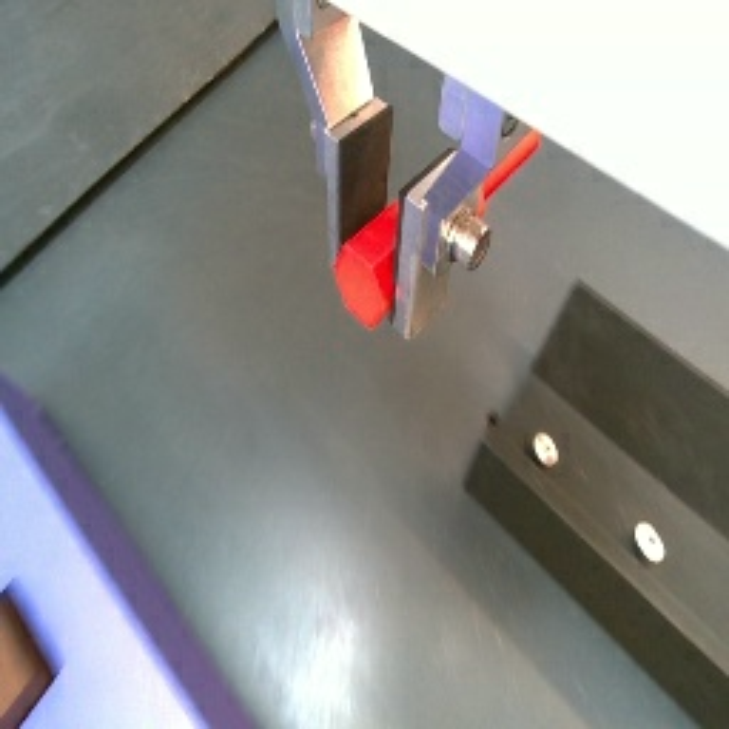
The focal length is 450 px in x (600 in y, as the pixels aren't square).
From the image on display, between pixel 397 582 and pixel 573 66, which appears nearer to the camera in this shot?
pixel 573 66

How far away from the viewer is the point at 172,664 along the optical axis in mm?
151

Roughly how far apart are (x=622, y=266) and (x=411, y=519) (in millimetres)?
167

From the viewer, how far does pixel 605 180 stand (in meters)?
0.28

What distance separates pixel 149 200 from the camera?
29.6 cm

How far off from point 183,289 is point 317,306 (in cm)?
8.3

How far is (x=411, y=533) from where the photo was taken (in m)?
0.21

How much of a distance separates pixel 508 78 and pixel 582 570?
152 mm

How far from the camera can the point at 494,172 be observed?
0.595 ft

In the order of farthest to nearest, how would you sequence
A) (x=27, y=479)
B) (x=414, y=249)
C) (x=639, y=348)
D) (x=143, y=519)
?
(x=143, y=519), (x=639, y=348), (x=27, y=479), (x=414, y=249)

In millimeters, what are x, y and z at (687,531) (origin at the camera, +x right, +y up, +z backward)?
(147, -54, -195)

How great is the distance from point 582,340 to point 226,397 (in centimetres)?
18.1

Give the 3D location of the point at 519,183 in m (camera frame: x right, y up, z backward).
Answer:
(0.104, 0.088, -0.282)

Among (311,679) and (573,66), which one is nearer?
(573,66)

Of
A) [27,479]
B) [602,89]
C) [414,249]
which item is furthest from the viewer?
[27,479]

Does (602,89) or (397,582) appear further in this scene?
(397,582)

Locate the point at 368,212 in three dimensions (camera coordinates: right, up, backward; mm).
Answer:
(4, 39, -148)

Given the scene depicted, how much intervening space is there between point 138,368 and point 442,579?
184mm

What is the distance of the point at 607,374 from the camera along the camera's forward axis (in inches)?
8.16

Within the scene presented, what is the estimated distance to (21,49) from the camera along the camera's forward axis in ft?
0.88

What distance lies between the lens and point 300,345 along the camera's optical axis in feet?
0.82

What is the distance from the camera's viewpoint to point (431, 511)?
212 millimetres

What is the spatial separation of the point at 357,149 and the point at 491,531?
14.4 centimetres
